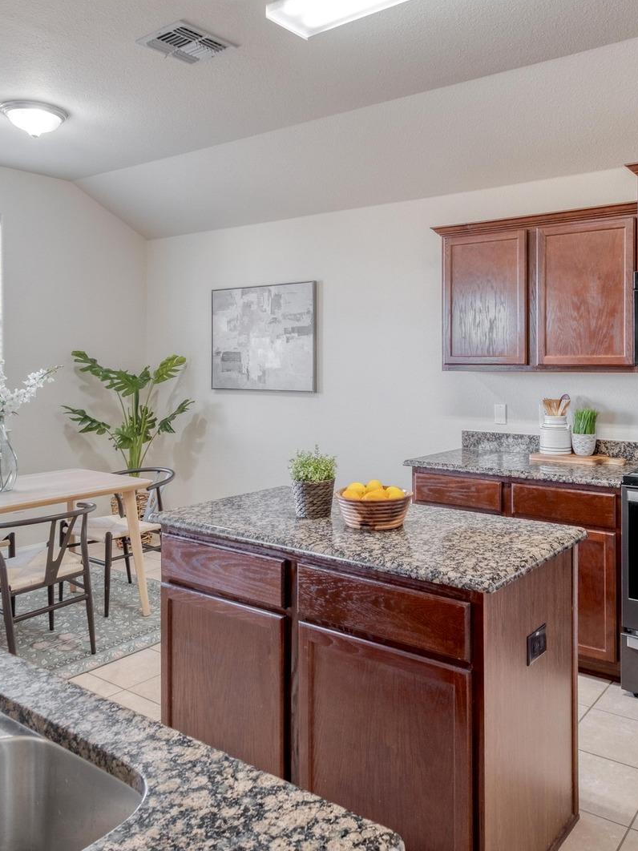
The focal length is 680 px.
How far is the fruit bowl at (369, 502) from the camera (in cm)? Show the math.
Opposite edges: (338, 502), (410, 502)
Actual size ≈ 23.1 cm
Size in the image = 410 - 338 = 72 px
Depth = focal length × actual size / size in the image = 680 × 23.1 / 72 = 218.2 cm
